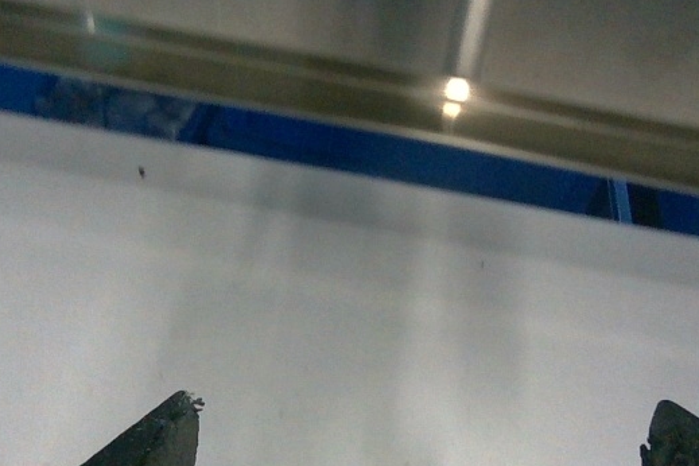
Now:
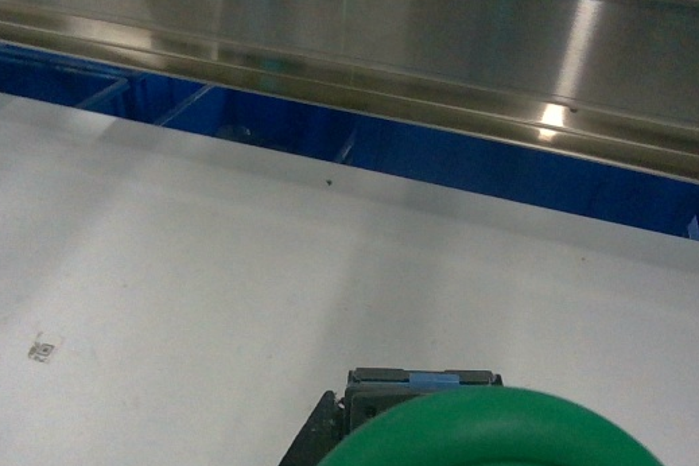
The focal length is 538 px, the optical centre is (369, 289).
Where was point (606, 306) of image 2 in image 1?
[512, 332]
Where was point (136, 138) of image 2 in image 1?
out of view
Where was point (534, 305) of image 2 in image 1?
[422, 341]
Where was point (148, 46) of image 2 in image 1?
out of view
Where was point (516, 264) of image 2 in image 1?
[399, 281]
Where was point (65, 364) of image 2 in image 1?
out of view
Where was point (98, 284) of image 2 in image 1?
out of view
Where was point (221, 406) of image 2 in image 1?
out of view
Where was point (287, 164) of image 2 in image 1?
[80, 147]
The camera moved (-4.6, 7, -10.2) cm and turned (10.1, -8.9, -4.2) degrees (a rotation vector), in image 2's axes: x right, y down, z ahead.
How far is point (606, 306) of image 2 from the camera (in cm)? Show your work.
Match in image 1: (512, 332)
Lens distortion: small
With the camera's turn undone = (512, 332) rotated by (-10.1, 8.9, 4.2) degrees = (605, 450)
Parallax in y = 450 − 306 = 144 px
Pixels from centre = 450 − 289 = 161 px
Depth = (focal length × move down − pixels from centre × move ahead) ÷ parallax = (538 × 7 − 161 × (-10.2)) ÷ 144 = (3766 − (-1642.2)) ÷ 144 = 5408.2 ÷ 144 = 37.6 cm
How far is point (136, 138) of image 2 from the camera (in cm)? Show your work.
Match in image 1: out of view, so can't triangulate
Estimated depth ≈ 47.8 cm
